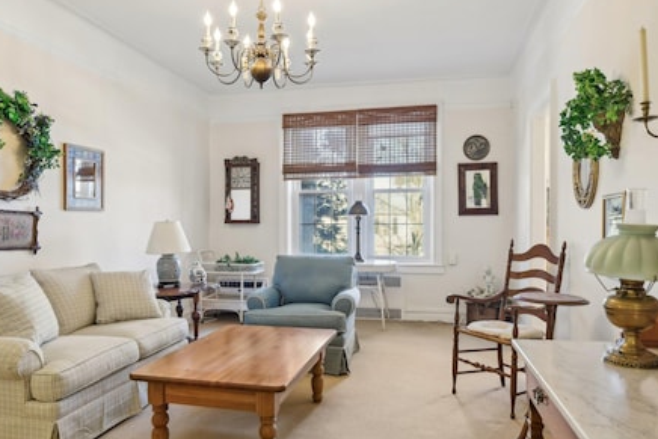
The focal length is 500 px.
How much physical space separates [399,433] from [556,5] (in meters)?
2.98

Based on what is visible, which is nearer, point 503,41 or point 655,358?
point 655,358

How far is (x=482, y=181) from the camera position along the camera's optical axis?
5692mm

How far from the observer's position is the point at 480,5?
3.85m

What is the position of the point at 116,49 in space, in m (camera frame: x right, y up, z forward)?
(-1.94, 1.56, 4.49)

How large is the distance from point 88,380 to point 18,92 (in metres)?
2.02

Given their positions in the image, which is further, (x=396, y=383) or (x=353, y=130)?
(x=353, y=130)

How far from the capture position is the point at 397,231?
6.04 metres

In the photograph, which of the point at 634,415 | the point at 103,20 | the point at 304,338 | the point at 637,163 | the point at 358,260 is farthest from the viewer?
the point at 358,260

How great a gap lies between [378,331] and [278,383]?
305 centimetres

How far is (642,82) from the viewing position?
189cm

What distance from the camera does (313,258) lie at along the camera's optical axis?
15.2 ft

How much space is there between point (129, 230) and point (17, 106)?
1640 mm

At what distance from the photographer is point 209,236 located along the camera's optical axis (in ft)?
20.8

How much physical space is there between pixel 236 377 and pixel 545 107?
324 cm

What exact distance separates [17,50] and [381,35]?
286 centimetres

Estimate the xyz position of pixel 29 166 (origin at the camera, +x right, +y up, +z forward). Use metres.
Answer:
(-2.08, 0.37, 3.42)

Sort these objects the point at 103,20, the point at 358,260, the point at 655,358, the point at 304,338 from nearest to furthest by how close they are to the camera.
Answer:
the point at 655,358
the point at 304,338
the point at 103,20
the point at 358,260

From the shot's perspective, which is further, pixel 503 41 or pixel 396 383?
pixel 503 41

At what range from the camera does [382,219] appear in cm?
607

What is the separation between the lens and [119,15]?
396 centimetres

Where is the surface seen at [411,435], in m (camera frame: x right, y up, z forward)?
(0.45, -1.18, 2.79)

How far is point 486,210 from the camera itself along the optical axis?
5685 millimetres
